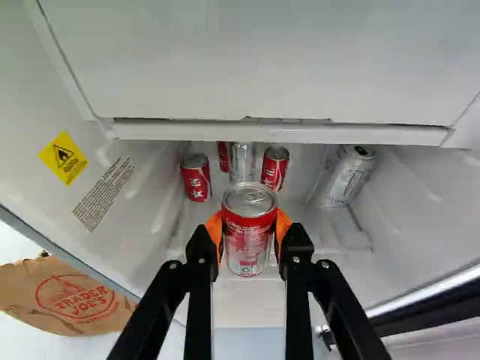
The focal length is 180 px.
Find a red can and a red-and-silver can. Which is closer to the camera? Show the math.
Red can: at (275, 157), depth ~ 38.8 cm
Red-and-silver can: at (249, 204), depth ~ 17.2 cm
Compare the depths: 17.2 < 38.8
Closer to the camera: red-and-silver can
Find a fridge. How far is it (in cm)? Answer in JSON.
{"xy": [115, 215], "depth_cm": 19.5}
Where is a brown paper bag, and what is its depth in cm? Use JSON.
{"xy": [49, 295], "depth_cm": 39.8}
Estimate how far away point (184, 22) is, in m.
0.105
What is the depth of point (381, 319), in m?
0.328
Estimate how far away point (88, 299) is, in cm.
43.2
